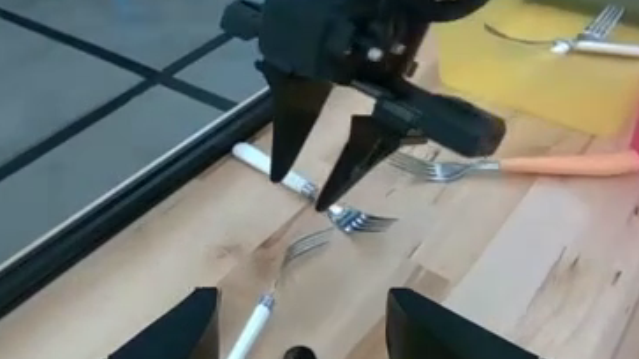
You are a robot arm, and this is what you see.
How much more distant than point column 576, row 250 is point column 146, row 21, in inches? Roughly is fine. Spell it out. eighty-three inches
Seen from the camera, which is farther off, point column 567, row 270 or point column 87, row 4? point column 87, row 4
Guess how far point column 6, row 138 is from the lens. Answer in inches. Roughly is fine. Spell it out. seventy-four inches
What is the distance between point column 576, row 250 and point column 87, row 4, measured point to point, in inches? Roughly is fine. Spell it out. one hundred nine inches
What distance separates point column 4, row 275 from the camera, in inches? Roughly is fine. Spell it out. fifteen inches
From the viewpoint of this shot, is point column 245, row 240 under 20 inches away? yes
